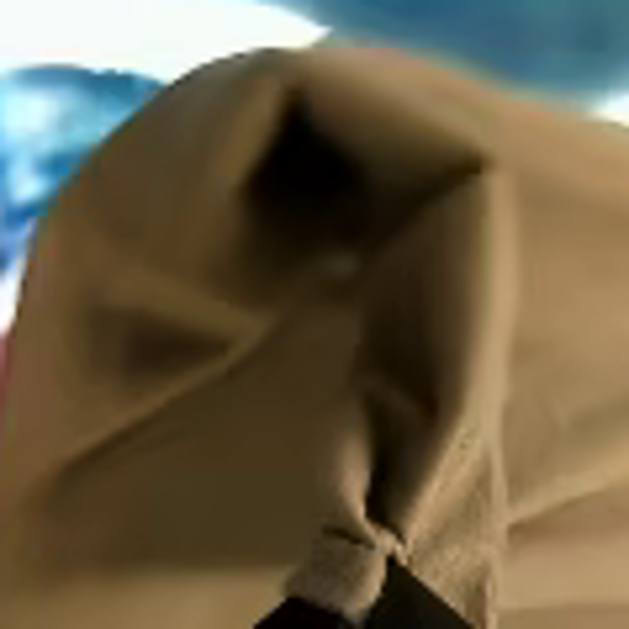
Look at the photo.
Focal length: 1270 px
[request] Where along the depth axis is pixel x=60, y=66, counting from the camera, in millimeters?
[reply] Approximately 213 mm
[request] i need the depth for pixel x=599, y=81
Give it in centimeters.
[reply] Approximately 27 cm
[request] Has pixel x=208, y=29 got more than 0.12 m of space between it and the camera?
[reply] Yes
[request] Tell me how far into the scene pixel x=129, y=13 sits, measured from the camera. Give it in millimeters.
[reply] Approximately 216 mm
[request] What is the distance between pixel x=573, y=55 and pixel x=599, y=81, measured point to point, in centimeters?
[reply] Approximately 1 cm
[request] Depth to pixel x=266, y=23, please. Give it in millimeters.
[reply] Approximately 228 mm
